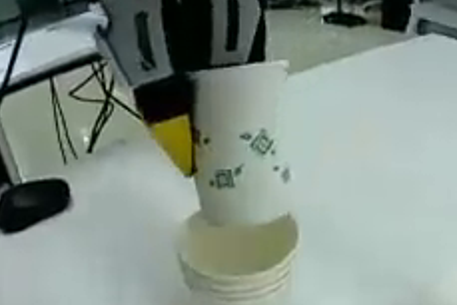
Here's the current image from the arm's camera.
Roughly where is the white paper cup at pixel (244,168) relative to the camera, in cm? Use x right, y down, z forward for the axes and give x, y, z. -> 1.1, -1.4, 21.6
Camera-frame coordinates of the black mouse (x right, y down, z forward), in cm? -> -22.1, 0.7, 44.6
